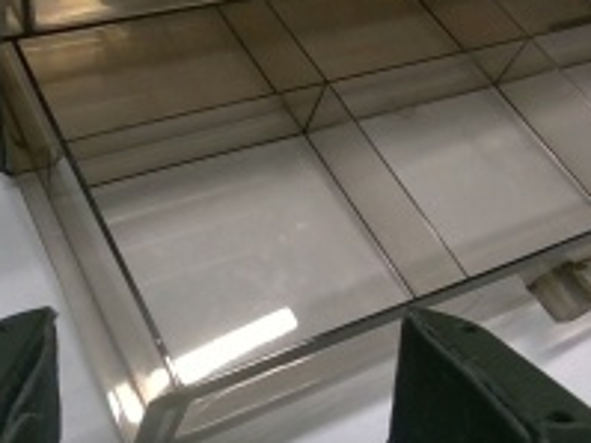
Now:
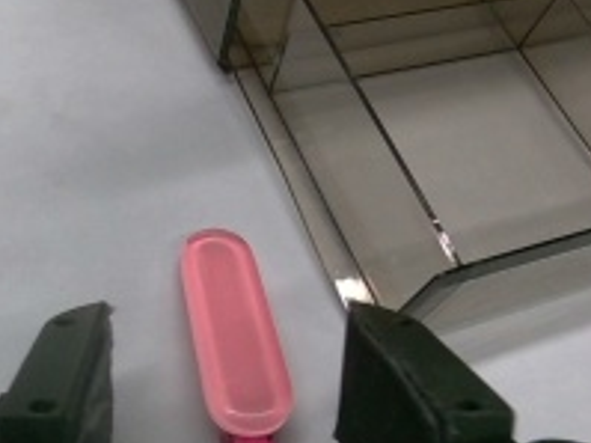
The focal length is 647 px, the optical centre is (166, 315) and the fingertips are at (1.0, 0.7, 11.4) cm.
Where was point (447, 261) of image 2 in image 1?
[165, 385]
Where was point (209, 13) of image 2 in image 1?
out of view
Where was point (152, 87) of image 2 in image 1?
out of view
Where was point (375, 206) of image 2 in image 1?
[130, 316]
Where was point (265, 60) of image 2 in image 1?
[44, 165]
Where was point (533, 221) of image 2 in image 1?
[314, 308]
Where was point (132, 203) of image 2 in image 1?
out of view
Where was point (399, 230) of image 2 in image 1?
[144, 344]
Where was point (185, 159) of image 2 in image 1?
out of view
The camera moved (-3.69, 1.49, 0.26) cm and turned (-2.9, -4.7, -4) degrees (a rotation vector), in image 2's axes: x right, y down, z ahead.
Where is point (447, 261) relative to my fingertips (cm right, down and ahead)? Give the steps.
Same point in image 1: (165, 385)
Lens distortion: small
Corrected for the turn = (165, 385) rotated by (2.9, 4.7, 4) degrees = (214, 354)
Shift in x = 214 - 447 = -233 px
Pixels from centre = 214 - 166 = 48 px
Depth = (focal length * move right - pixels from centre * move ahead) / shift = (647 * (-3.69) - 48 * 0.26) / (-233) = (-2387.43 - 12.48) / (-233) = -2399.91 / (-233) = 10.3 cm
Right of the camera = (x - centre x) * depth / focal length = (447 - 166) * 10.3 / 647 = 4.5 cm
Down from the camera = (y - centre y) * depth / focal length = (261 - 315) * 10.3 / 647 = -0.9 cm
Offset = (right, down, depth) - fingertips = (4.5, -0.9, 10.3) - (1.0, 0.7, 11.4) = (3.5, -1.6, -1.1) cm
Between the fingers? no
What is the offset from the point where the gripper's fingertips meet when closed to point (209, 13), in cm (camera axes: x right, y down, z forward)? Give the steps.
Same point in image 1: out of view, so can't triangulate
Depth by eye ~ 15.2 cm
Right of the camera = (x - centre x) * depth / focal length = (209 - 166) * 15.2 / 647 = 1.0 cm
Down from the camera = (y - centre y) * depth / focal length = (13 - 315) * 15.2 / 647 = -7.1 cm
Offset = (right, down, depth) - fingertips = (1.0, -7.1, 15.2) - (1.0, 0.7, 11.4) = (0.0, -7.8, 3.8) cm
Between the fingers? no
